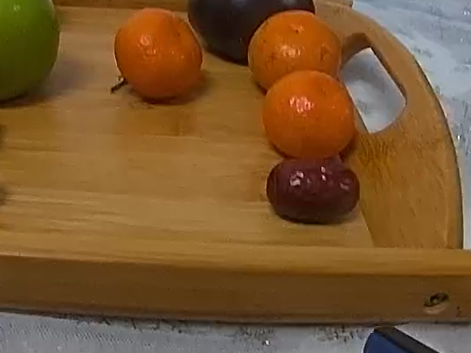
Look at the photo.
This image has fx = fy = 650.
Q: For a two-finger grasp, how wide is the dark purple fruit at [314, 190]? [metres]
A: 0.021
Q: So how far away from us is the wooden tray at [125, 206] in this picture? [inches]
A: 8.7
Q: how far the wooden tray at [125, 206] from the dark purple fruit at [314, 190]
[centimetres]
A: 6.4
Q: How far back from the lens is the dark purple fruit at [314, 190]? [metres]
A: 0.210
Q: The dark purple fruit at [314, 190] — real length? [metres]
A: 0.032
